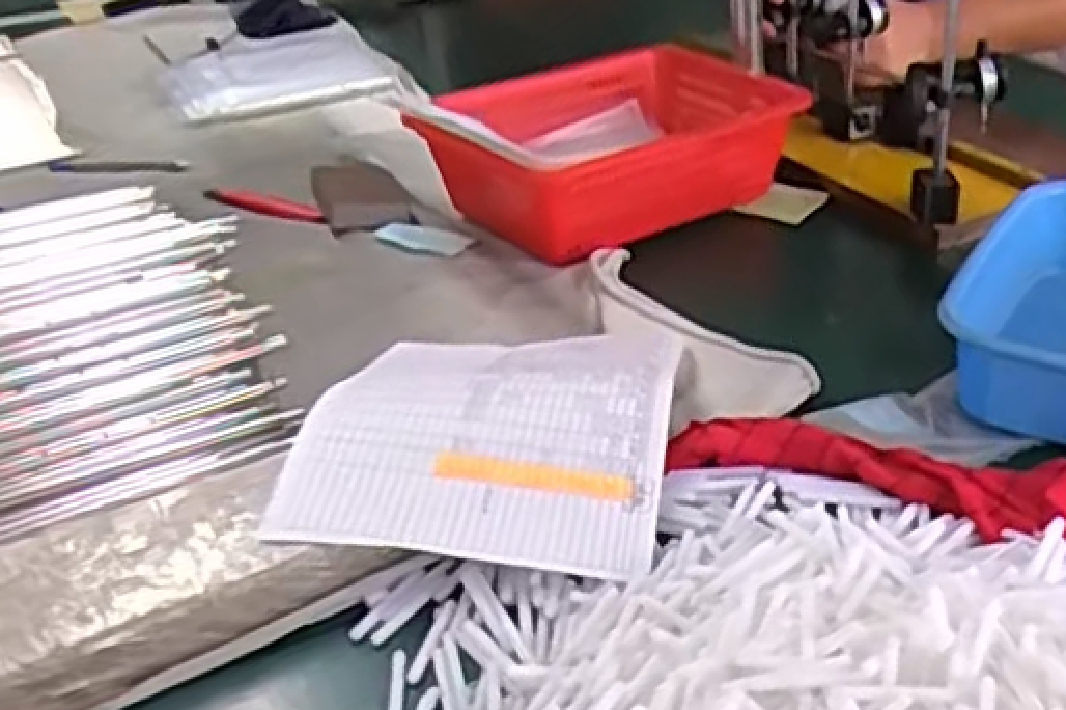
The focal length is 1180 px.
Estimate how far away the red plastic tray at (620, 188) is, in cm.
105.8
